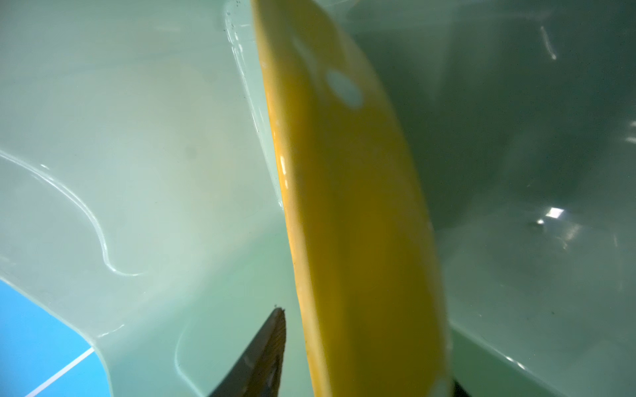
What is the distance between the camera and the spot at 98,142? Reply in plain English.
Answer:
The spot at 98,142 is at a depth of 6.0 inches.
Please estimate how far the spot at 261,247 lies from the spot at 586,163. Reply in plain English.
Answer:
The Euclidean distance from the spot at 261,247 to the spot at 586,163 measures 9.0 inches.
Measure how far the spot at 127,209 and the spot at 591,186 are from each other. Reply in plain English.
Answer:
The estimated distance from the spot at 591,186 to the spot at 127,209 is 10.5 inches.
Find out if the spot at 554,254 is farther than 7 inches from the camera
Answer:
No.
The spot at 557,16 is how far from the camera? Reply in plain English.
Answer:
The depth of the spot at 557,16 is 2.4 inches.
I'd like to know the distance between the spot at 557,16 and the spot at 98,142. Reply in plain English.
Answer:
The straight-line distance between the spot at 557,16 and the spot at 98,142 is 9.5 inches.
